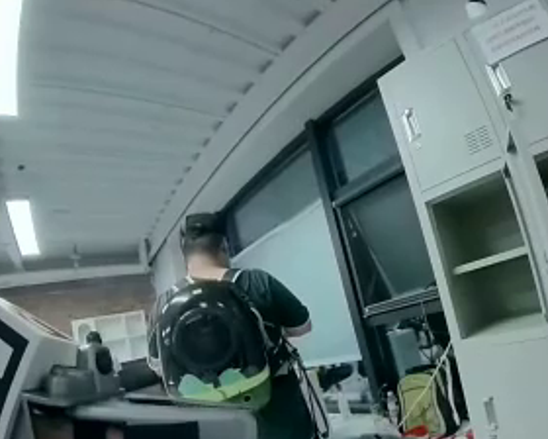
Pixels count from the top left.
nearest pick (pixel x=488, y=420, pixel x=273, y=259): Pixel x=488, y=420
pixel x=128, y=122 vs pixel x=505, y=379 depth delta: 7 feet
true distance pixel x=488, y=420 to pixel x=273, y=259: 8 feet
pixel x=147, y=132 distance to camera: 9 feet
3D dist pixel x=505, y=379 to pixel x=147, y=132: 10 feet
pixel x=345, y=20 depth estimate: 6 feet
